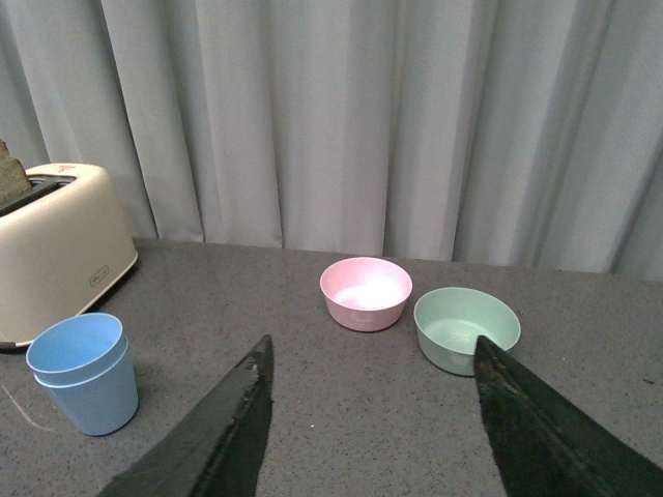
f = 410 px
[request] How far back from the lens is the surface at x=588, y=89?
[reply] approx. 0.568 meters
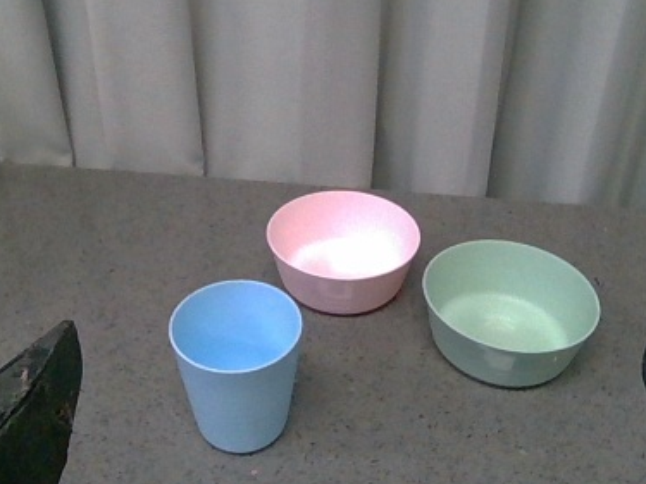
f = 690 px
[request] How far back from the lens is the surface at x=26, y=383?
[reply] approx. 0.083 meters
